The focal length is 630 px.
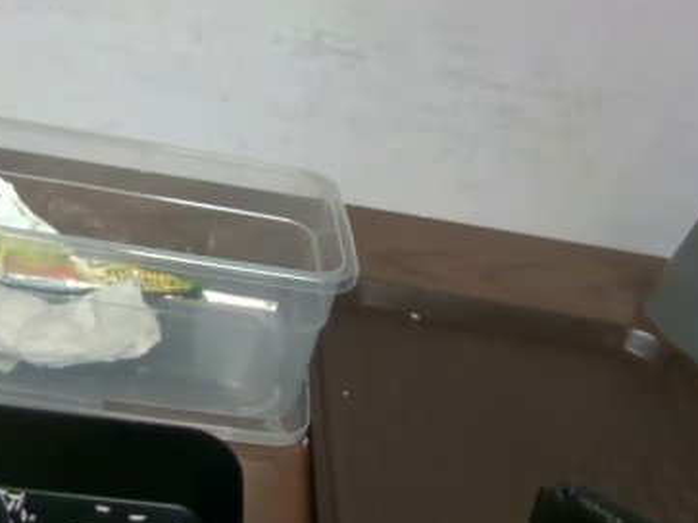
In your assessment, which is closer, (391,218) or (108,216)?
(108,216)

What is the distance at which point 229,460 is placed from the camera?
26.1 cm

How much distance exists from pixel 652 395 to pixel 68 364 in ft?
1.292

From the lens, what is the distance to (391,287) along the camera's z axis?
1.586 ft

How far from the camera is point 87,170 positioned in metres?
0.377

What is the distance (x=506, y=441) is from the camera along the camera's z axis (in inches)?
14.94

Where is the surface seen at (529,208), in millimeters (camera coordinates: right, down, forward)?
(182, -53, 671)

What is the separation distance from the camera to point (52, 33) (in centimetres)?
51.8

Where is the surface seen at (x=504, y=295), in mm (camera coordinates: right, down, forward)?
(129, 29, 549)

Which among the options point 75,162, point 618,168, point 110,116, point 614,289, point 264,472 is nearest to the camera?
point 264,472

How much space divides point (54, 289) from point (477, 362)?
28.8 cm

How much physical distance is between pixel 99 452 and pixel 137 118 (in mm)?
382

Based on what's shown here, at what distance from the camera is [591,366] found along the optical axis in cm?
47.8

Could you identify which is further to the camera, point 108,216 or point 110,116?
point 110,116

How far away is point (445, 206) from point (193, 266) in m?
0.423

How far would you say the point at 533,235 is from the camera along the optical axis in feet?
2.239

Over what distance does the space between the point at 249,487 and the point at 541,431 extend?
19.3 cm

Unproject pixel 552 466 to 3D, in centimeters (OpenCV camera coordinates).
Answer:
(11.6, 11.8, 37.0)

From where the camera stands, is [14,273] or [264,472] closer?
[14,273]

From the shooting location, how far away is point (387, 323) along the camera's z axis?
46.0 centimetres

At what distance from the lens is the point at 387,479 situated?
0.326 m

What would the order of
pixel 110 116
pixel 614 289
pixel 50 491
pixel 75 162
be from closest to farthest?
pixel 50 491
pixel 75 162
pixel 110 116
pixel 614 289

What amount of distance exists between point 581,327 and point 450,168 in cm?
20.4
